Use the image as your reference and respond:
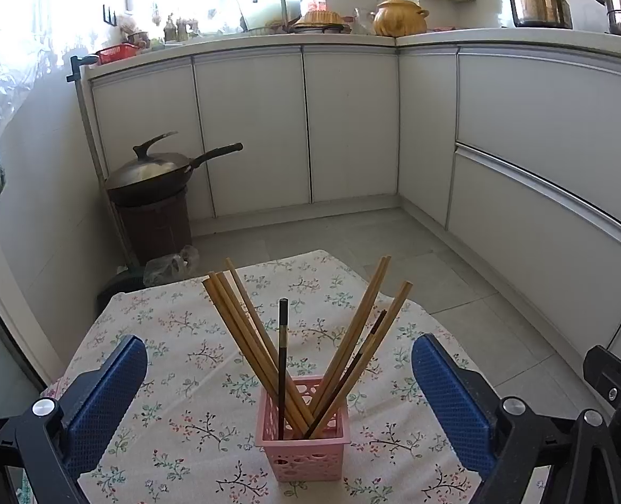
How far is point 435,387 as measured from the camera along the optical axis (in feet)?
0.308

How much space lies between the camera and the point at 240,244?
127.1 centimetres

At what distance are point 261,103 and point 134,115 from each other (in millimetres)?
477

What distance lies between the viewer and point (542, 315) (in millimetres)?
709

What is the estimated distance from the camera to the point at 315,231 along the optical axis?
134.9cm

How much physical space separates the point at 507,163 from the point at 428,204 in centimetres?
46.6

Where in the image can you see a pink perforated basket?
[303,437]

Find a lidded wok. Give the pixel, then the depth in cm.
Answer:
(159, 172), 87.0 cm

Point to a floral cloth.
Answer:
(186, 485)

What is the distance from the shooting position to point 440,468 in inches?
11.00

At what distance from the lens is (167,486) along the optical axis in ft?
0.861

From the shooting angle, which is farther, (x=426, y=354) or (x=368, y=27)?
(x=368, y=27)

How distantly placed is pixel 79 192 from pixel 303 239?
0.843 m

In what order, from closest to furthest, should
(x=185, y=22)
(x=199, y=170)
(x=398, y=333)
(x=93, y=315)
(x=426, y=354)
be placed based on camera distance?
(x=426, y=354) → (x=398, y=333) → (x=93, y=315) → (x=199, y=170) → (x=185, y=22)

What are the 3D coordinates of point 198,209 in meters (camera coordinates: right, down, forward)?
(-0.448, -0.170, 1.256)

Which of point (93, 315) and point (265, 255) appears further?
point (265, 255)

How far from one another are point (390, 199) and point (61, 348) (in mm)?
1383

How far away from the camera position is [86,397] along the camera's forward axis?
64 millimetres

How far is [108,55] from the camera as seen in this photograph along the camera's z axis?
911 mm

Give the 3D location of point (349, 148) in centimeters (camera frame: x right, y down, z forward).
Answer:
(16.6, -42.1, 129.3)
